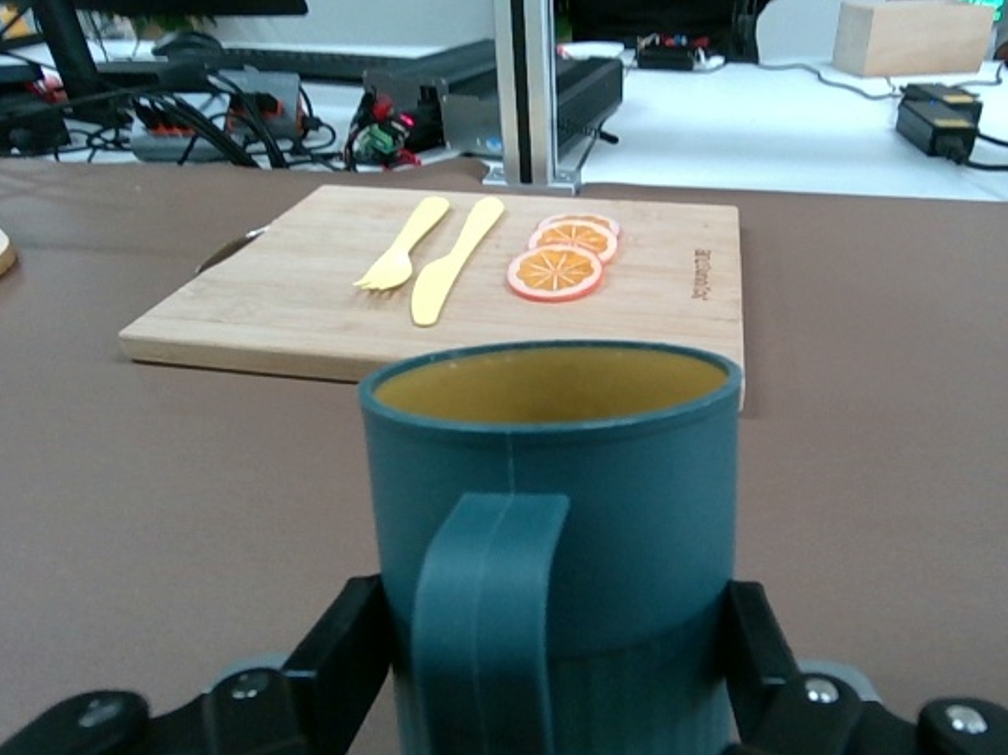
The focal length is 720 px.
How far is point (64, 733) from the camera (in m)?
0.097
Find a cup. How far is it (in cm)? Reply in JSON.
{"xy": [554, 476], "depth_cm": 11.7}
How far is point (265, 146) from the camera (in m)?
0.695
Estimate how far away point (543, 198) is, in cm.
55.1
